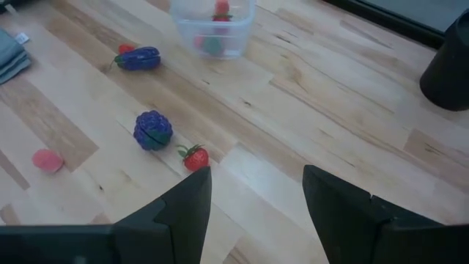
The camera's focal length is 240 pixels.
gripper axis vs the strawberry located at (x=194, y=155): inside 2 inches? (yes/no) No
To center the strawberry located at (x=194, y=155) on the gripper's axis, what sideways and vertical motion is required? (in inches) 2.5 inches to the left, 3.0 inches down
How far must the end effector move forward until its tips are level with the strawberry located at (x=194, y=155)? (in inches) About 6.9 inches
